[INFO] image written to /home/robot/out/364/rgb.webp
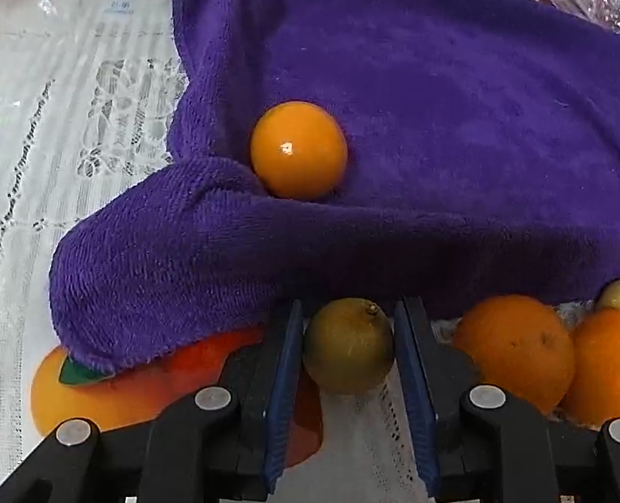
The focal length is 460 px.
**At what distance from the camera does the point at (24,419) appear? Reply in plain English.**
Maybe 10.7 centimeters.

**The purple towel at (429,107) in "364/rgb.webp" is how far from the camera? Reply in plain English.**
It's about 21.3 centimeters away.

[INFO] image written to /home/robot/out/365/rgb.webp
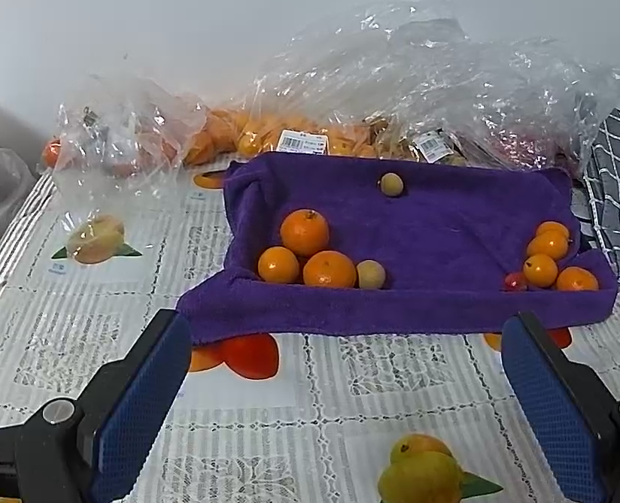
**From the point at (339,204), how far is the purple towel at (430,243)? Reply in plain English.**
10.5 centimeters or so.

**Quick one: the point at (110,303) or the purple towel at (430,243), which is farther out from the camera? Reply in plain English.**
The purple towel at (430,243) is the farther one.

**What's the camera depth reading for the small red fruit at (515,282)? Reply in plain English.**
I'd say 37.2 centimeters.

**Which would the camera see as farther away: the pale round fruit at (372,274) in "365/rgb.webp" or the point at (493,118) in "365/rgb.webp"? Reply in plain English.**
The point at (493,118) in "365/rgb.webp" is further.

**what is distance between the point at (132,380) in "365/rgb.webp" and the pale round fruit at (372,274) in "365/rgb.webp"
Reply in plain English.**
Straight line: 29.8 centimeters.

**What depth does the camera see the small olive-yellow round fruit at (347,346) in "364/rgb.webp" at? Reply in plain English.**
Looks like 11.4 centimeters.

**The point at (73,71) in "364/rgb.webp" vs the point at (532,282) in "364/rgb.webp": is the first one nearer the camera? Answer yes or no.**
No.

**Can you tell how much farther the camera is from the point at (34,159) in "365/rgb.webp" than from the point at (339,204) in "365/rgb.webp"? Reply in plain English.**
Around 15.6 centimeters, I think.

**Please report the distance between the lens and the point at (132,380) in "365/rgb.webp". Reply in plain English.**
8.8 centimeters from the camera.

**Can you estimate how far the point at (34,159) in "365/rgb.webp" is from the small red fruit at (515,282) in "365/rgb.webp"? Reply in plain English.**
Somewhere around 69.3 centimeters.

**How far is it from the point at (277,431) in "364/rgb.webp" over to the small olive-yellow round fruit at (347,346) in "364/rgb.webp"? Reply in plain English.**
roughly 3.7 centimeters

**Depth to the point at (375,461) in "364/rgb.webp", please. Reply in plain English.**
I'd estimate 12.4 centimeters.

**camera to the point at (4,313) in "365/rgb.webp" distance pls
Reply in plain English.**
33.5 centimeters, roughly.

